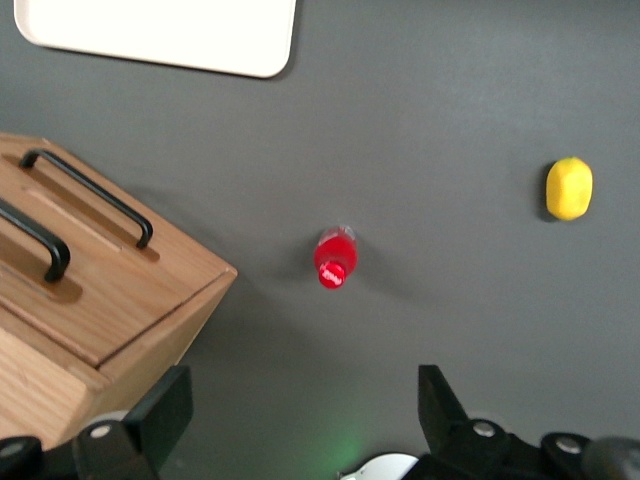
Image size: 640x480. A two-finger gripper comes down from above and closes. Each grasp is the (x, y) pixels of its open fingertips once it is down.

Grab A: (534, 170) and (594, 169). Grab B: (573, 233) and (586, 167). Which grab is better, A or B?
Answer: A

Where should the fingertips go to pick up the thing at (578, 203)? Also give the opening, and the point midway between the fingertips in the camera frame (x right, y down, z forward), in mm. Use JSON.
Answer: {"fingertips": [[530, 191], [594, 191]], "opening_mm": 86, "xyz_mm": [323, -67, 519]}

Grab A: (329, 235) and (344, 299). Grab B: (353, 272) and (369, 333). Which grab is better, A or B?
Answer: A

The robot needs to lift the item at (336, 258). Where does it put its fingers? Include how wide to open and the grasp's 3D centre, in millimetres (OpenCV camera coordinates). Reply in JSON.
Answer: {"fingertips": [[311, 266], [356, 266]], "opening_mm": 48, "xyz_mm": [9, 28, 410]}

